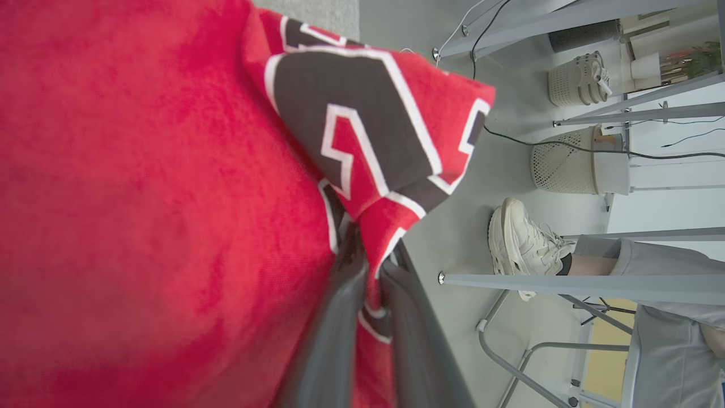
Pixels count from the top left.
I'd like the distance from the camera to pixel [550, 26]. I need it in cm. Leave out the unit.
61.9
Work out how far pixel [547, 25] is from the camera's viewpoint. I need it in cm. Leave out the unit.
62.2
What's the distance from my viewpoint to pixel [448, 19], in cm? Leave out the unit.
85.6
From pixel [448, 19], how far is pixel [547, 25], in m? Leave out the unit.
0.324
